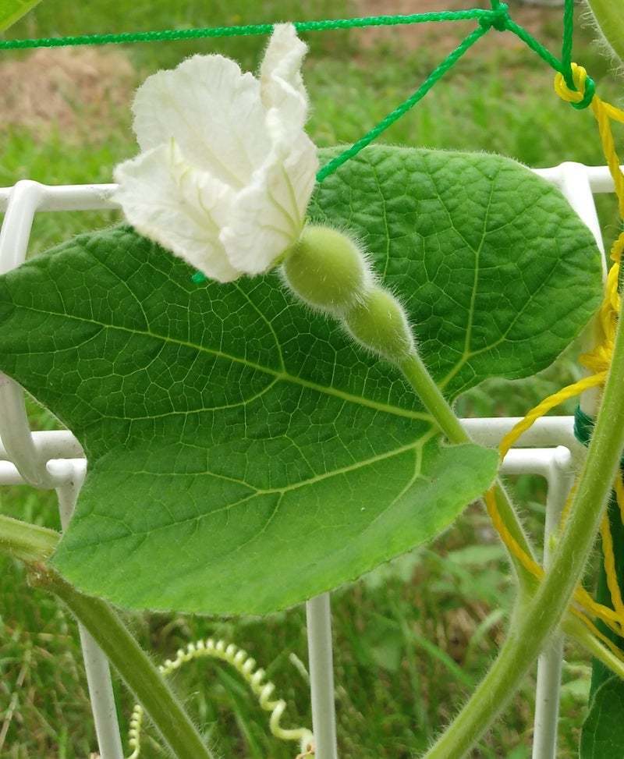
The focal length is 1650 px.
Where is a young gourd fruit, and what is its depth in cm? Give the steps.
Location: (348, 290)
Endpoints: (298, 240), (407, 354)
Size in pixels = √((407 − 298)² + (354 − 240)²) = 158 px
True size ≈ 4.1 cm
Distance from the camera = focal length × true size ÷ size in pixels = 1650 × 4.1 ÷ 158 = 42.8 cm
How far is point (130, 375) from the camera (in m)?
0.488
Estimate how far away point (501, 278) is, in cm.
49.4
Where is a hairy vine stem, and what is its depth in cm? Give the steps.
Location: (460, 438)
Endpoints: (409, 356), (533, 590)
Size in pixels = √((533 − 409)² + (590 − 356)²) = 265 px
True size ≈ 7.5 cm
Distance from the camera = focal length × true size ÷ size in pixels = 1650 × 7.5 ÷ 265 = 46.7 cm
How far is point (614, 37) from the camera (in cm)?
44.1
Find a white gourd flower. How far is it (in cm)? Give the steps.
Location: (222, 159)
Endpoints: (196, 267), (276, 26)
Size in pixels = √((276 − 196)² + (267 − 26)²) = 254 px
True size ≈ 6.2 cm
Distance from the camera = focal length × true size ÷ size in pixels = 1650 × 6.2 ÷ 254 = 40.3 cm
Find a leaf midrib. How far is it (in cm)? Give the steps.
Location: (246, 363)
Endpoints: (15, 306), (430, 419)
Size in pixels = √((430 − 15)² + (419 − 306)²) = 430 px
True size ≈ 12.9 cm
Distance from the camera = focal length × true size ÷ size in pixels = 1650 × 12.9 ÷ 430 = 49.5 cm
